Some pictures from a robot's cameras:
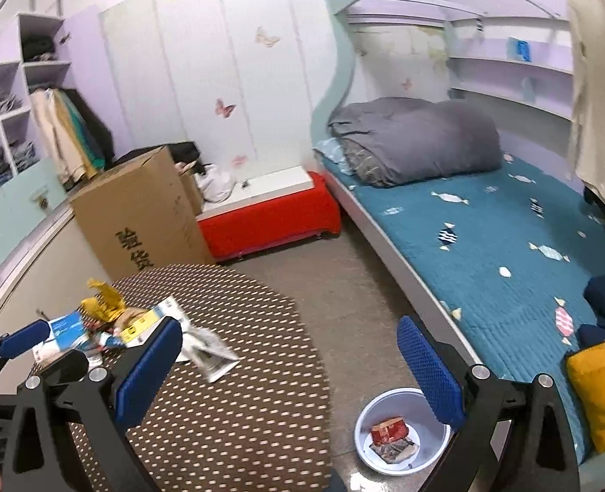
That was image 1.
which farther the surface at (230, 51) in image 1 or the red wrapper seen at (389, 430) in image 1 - The surface at (230, 51) in image 1
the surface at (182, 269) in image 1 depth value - 46.2 centimetres
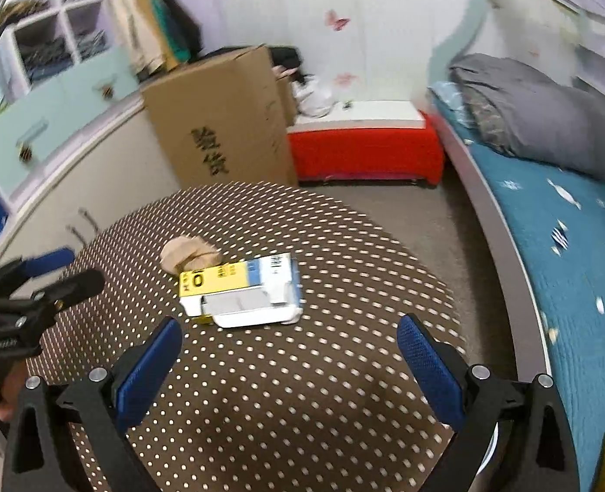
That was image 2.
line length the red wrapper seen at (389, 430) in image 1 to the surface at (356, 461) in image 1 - 15.0 centimetres
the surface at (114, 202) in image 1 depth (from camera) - 87.8 centimetres
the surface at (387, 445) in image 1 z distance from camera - 64.5 centimetres
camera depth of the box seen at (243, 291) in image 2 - 20.2 centimetres
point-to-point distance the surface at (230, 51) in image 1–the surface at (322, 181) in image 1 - 99.3 centimetres
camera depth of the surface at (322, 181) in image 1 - 160.3 centimetres
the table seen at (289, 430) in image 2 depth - 15.7 centimetres
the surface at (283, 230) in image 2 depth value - 29.1 centimetres
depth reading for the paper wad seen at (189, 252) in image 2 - 25.3 centimetres
